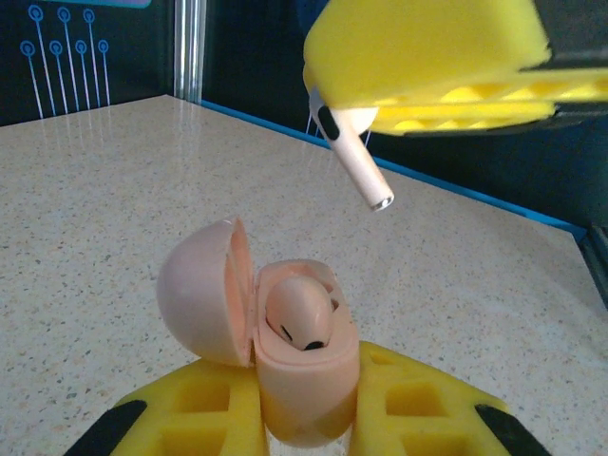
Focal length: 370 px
For a two-finger grasp, how wide is the earbud at x=298, y=303?
Answer: About 0.013m.
Please compute the straight-line distance between the earbud at x=298, y=303 and the lid at x=205, y=277.
Answer: About 0.017m.
